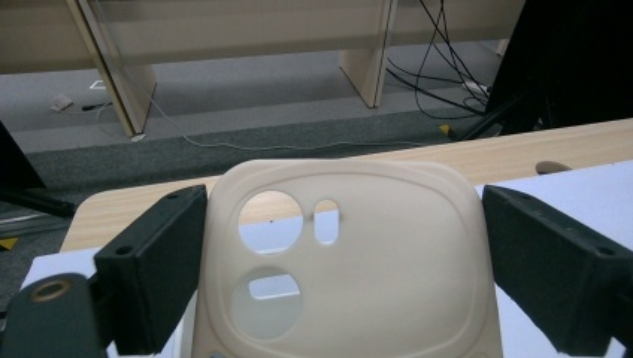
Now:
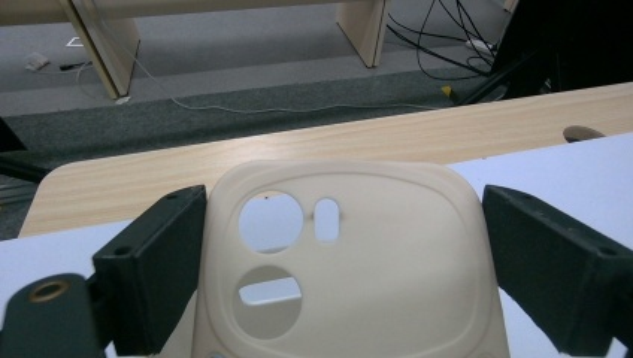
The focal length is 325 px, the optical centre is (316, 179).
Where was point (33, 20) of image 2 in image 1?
[64, 67]
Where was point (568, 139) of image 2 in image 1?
[538, 172]
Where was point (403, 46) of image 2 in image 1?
[403, 88]
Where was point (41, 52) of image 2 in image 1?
[66, 95]
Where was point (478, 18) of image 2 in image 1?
[473, 62]
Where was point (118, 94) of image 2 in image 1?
[134, 132]
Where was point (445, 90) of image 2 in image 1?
[443, 128]
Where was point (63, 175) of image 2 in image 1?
[97, 202]
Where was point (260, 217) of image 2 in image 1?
[266, 237]
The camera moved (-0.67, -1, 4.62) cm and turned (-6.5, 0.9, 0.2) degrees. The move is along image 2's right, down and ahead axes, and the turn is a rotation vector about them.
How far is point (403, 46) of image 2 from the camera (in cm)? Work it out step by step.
Same point in image 1: (403, 88)
Lens distortion: small
With the camera's turn undone = (403, 88) rotated by (6.5, -0.9, -0.2) degrees = (400, 47)
Disparity in x = 400 - 403 = -3 px, too small to triangulate
Depth by eye: about 181.0 cm
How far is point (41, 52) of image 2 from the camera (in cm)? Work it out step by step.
Same point in image 1: (66, 95)
Lens distortion: small
With the camera's turn undone = (66, 95) rotated by (6.5, -0.9, -0.2) degrees = (48, 54)
Disparity in x = 48 - 41 = 7 px, too small to triangulate
Depth by eye: about 171.3 cm
